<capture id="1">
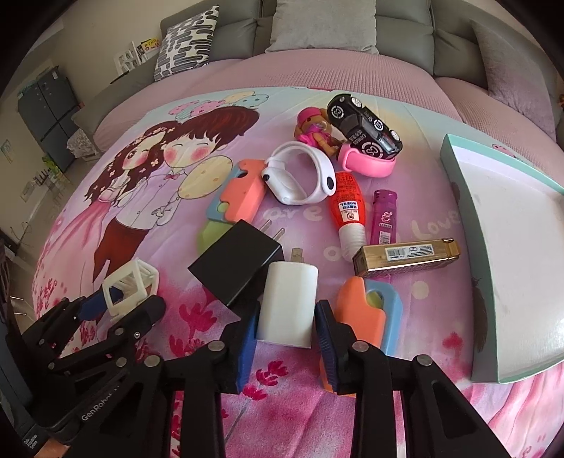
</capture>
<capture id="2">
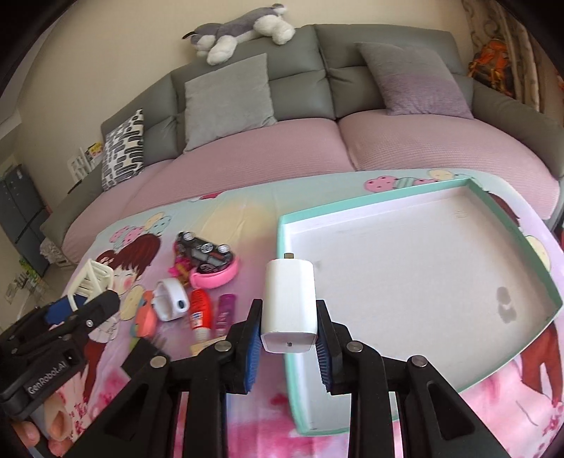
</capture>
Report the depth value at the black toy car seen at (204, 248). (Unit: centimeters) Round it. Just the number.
23
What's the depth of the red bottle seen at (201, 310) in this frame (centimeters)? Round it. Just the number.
22
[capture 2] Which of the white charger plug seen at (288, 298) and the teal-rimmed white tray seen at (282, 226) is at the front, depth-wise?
white charger plug
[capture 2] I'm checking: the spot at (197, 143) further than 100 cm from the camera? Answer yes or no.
no
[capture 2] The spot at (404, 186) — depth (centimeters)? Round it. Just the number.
29
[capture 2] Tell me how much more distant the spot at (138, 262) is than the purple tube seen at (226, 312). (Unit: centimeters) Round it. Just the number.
11
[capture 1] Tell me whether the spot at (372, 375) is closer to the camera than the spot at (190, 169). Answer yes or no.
yes
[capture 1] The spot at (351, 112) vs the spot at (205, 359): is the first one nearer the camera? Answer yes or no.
no
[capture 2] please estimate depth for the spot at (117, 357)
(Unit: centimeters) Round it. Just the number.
20
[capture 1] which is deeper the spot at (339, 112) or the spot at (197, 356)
spot at (339, 112)
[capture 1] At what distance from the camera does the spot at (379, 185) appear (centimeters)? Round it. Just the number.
17
